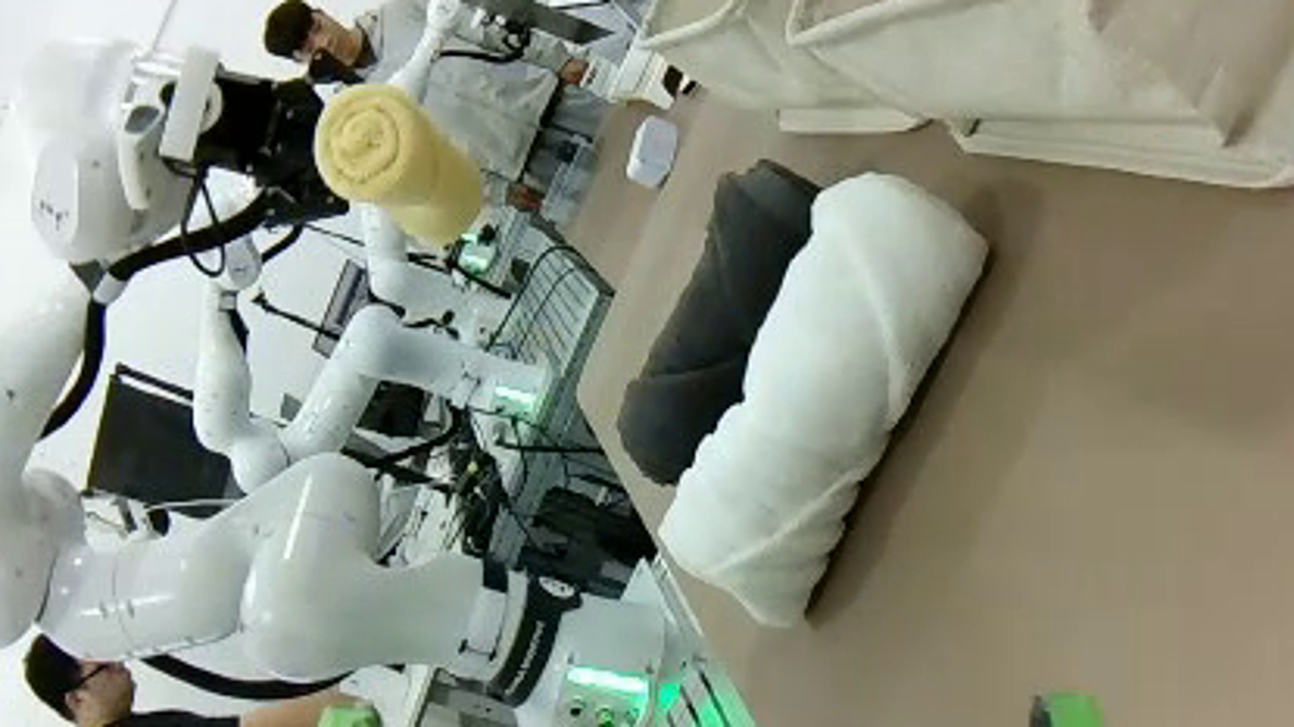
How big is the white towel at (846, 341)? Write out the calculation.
True size ≈ 20.4 cm
Edge pixels: (723, 588), (921, 192)
Size in the image = √((921 - 723)² + (588 - 192)²) = 443 px
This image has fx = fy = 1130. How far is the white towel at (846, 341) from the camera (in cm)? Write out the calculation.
Distance from the camera = focal length × true size / size in the image = 1130 × 20.4 / 443 = 52.0 cm
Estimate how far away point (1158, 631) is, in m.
0.344
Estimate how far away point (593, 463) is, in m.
2.135
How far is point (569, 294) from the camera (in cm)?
245.9
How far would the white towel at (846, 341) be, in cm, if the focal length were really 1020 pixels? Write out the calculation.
Distance from the camera = focal length × true size / size in the image = 1020 × 20.4 / 443 = 47.0 cm
